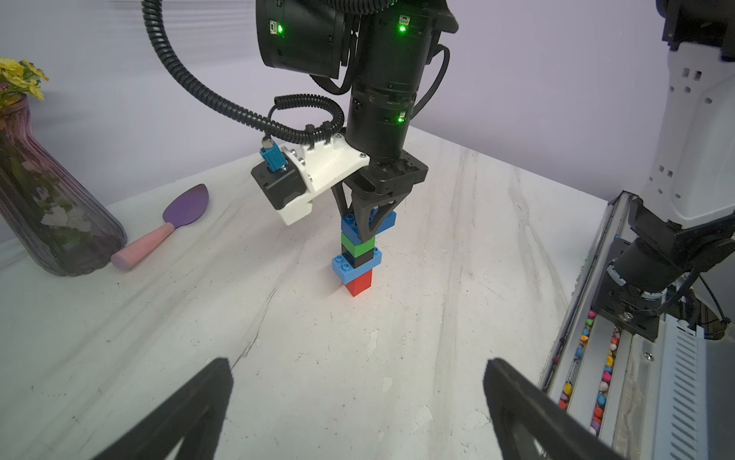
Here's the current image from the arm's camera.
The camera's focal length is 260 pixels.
How far are the surface at x=298, y=47 and the surface at x=337, y=293 from each other? Measure in inches. No need to be exact. Spell it out. Eleven inches.
Given 20 inches, is the surface at x=298, y=47 nearer the camera than that? (Y/N) Y.
i need the depth for the surface at x=98, y=258
Measure in inches. No need to be exact. Spell it out. Fifteen inches.
depth from camera for the surface at x=585, y=125
Measure in inches. No need to be exact. Spell it out. Twenty-four inches.
